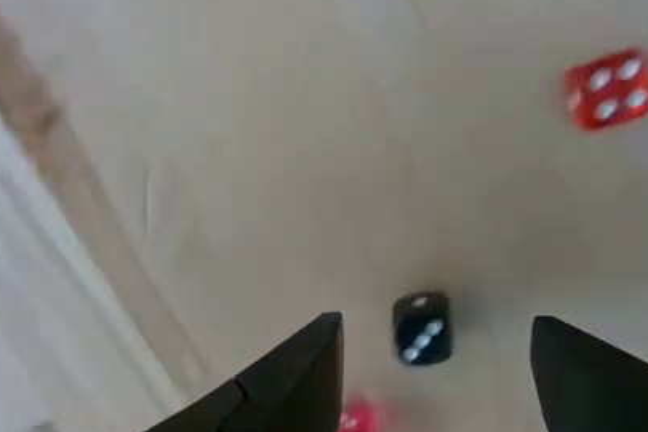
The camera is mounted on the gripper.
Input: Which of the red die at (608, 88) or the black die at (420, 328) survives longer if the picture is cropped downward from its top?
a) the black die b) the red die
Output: a
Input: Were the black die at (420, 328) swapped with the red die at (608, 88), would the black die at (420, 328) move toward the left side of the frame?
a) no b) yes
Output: a
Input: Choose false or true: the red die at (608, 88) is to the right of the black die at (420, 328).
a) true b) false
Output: a
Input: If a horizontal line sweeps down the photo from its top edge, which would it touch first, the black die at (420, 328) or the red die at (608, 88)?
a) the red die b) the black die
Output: a
